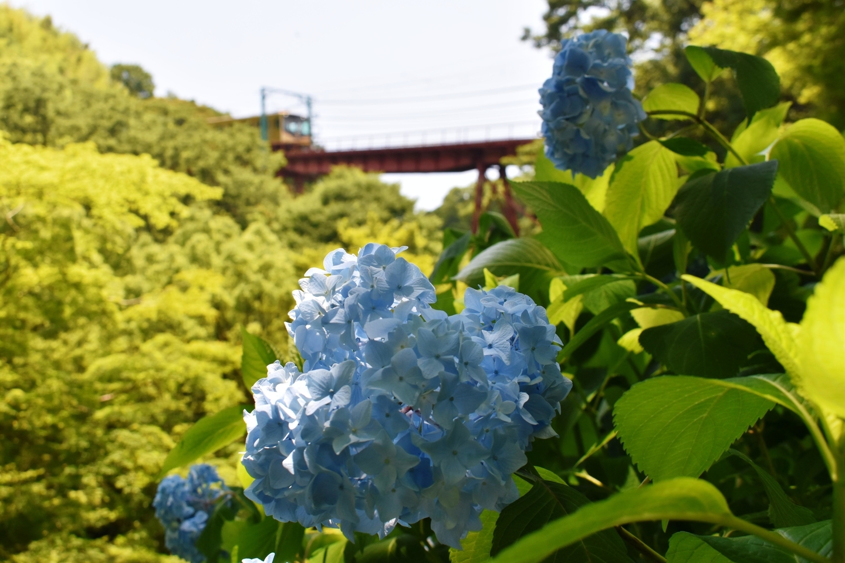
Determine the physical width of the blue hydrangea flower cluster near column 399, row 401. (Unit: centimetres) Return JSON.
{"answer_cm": 20}
